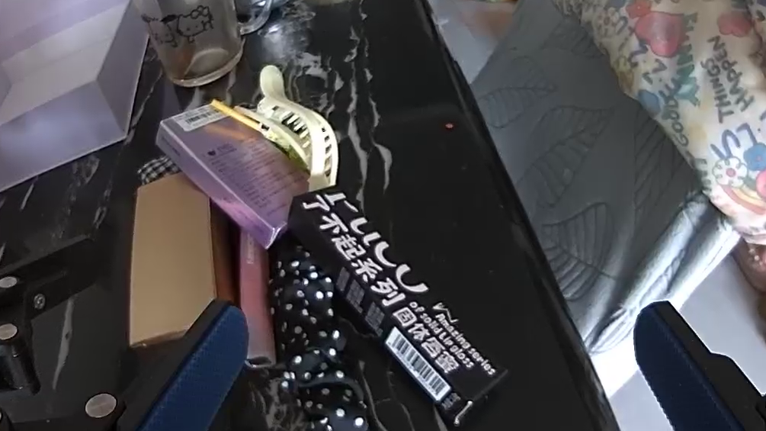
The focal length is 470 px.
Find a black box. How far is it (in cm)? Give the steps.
Location: (391, 294)
Edge pixels: (365, 325), (416, 278)
Size in the image = √((416 − 365)² + (325 − 278)²) = 69 px
Physical size ≈ 2.9 cm
Distance = focal length × physical size ÷ size in the image = 470 × 2.9 ÷ 69 = 19.8 cm
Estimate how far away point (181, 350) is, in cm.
8.0
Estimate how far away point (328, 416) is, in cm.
15.3
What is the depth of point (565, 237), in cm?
41.7
